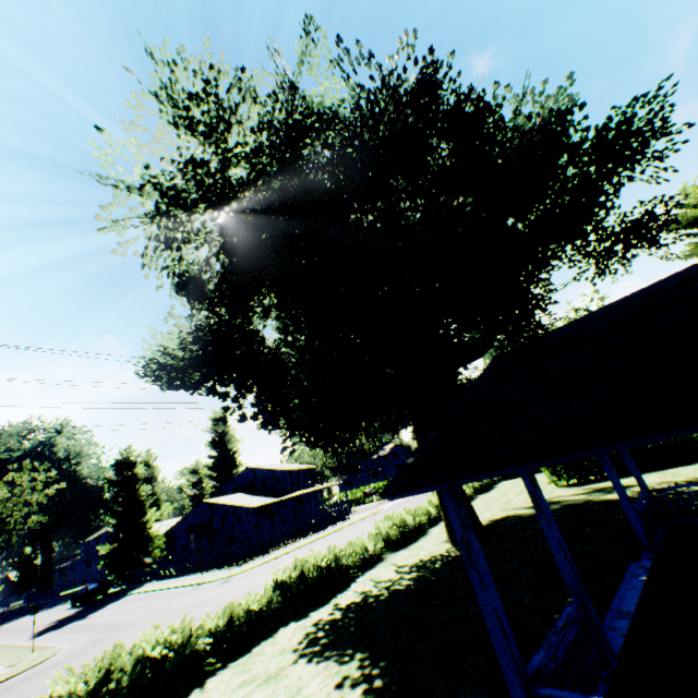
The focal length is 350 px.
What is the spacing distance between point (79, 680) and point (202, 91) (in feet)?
61.2

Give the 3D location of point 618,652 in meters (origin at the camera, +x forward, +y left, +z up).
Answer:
(5.69, -4.40, -4.95)

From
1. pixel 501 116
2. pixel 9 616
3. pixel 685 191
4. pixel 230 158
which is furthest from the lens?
pixel 9 616

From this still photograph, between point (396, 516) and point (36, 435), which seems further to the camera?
point (36, 435)

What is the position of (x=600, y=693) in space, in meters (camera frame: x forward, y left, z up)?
(4.93, -3.55, -4.86)

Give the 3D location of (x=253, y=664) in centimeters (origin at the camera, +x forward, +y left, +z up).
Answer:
(979, 268, -886)

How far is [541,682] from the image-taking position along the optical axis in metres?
4.34

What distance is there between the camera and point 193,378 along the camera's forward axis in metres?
16.0

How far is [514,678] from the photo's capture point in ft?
13.3

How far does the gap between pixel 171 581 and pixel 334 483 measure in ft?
83.3

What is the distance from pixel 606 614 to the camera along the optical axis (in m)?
7.00

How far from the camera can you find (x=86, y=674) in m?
8.98

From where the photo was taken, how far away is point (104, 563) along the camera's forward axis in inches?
1534

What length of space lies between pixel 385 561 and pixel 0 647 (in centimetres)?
2919

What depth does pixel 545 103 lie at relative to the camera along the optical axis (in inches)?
599

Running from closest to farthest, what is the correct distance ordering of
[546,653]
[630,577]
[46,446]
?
[546,653] < [630,577] < [46,446]

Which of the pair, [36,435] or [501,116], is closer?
[501,116]

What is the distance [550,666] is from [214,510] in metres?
43.5

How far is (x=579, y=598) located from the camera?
5.66m

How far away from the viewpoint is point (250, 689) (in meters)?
8.45

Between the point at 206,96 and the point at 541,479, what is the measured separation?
1280 inches

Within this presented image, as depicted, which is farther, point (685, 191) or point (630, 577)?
point (685, 191)

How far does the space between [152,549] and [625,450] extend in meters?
50.2
